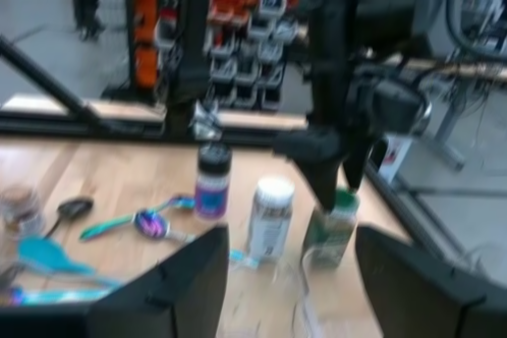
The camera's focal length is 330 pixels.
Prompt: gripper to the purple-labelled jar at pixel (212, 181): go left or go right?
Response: Left

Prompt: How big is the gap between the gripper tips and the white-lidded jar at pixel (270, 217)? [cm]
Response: 27.9 cm

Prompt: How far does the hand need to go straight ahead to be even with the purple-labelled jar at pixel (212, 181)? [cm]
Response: 29.9 cm

